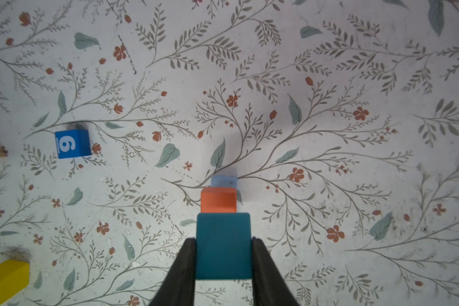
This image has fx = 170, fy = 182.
Distance check: which is farther from the gripper's fingertips, the orange block at (x=218, y=198) or the light blue block at (x=223, y=181)?
[1] the orange block
[2] the light blue block
2
gripper needs to avoid the blue cube at (x=72, y=139) — move left or right?
[1] left
[2] right
2
Which direction in the image, down or up, should the blue cube at (x=72, y=139) be moved toward the orange block at (x=218, y=198)?
[1] down
[2] up
1
